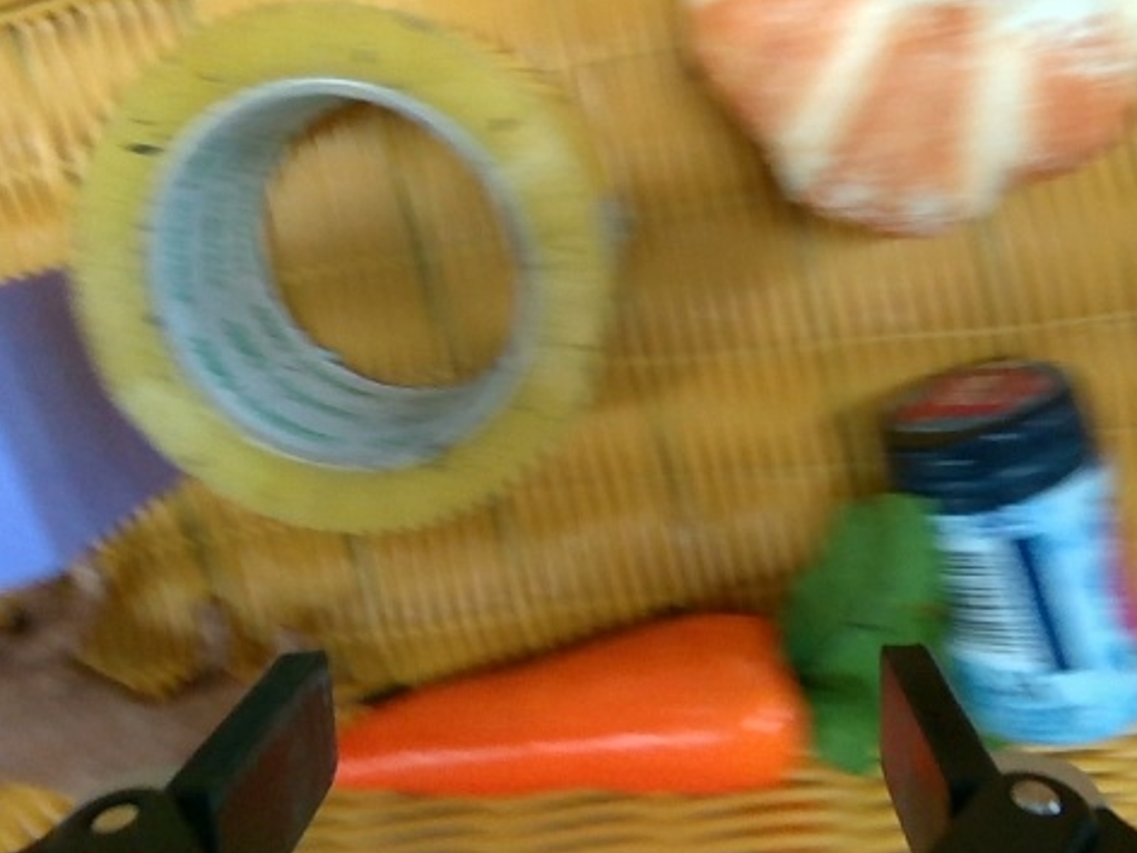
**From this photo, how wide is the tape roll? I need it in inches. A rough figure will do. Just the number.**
4

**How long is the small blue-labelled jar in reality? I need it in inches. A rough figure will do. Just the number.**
3

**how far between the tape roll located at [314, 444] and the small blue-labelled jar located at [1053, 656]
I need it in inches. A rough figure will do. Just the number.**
7

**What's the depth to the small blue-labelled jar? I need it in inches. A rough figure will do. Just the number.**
8

